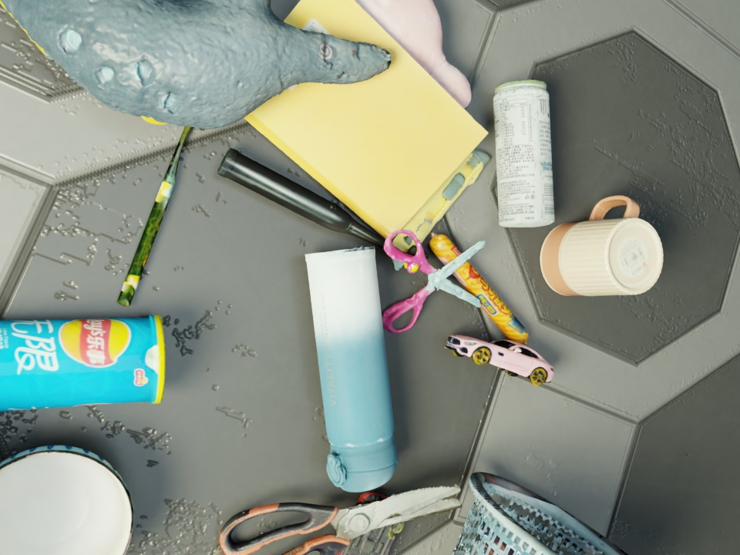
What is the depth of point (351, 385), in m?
0.613
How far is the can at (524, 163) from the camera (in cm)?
73.9
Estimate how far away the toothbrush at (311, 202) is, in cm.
65.6
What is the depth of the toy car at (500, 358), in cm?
72.7
